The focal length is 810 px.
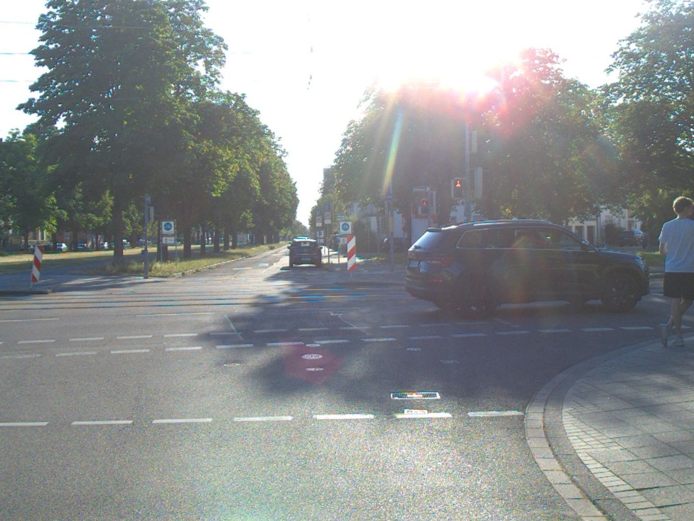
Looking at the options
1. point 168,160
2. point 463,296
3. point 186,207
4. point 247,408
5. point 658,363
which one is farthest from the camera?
point 186,207

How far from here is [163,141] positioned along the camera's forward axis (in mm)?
37179

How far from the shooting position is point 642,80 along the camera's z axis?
3610cm

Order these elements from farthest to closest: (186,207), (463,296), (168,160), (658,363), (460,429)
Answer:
1. (186,207)
2. (168,160)
3. (463,296)
4. (658,363)
5. (460,429)

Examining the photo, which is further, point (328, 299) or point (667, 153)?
point (667, 153)

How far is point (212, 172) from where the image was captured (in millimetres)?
54801

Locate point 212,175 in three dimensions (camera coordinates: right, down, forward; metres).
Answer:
(-9.11, -5.50, 54.98)

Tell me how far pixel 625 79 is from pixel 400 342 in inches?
1133

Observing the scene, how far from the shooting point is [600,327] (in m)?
12.8

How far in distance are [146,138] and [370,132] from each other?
14837 mm

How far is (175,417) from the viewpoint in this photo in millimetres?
7134

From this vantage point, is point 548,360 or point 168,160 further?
point 168,160

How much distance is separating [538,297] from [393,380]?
252 inches

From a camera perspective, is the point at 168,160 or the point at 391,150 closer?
the point at 168,160

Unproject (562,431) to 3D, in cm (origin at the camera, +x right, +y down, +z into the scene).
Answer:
(175, 132, 660)

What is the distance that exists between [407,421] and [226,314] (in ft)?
29.8

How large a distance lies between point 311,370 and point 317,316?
5.36 m

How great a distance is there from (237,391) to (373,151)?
38.7 metres

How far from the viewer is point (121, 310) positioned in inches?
659

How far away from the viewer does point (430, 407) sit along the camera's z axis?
7.51 metres

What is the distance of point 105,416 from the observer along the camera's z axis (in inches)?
285

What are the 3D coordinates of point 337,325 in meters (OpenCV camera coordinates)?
(-0.16, 1.05, 13.76)

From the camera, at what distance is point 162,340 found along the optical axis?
39.9ft
